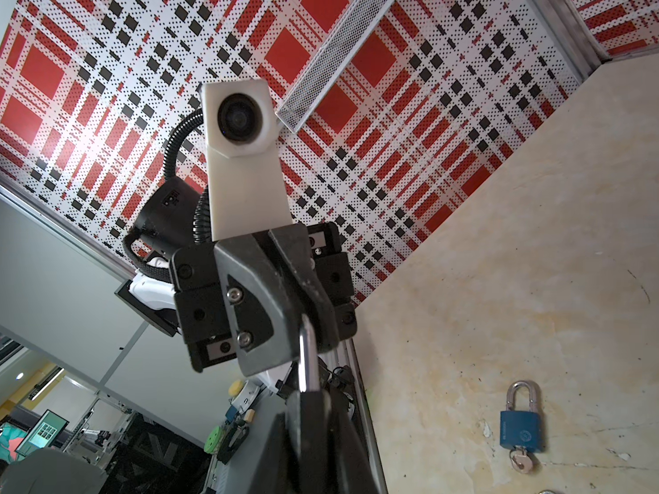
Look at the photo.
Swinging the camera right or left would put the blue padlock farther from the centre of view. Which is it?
left

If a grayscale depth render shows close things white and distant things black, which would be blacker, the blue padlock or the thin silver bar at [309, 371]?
the blue padlock

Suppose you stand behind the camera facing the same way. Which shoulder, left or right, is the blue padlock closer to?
right

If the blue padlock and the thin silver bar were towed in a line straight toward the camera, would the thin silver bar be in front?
yes

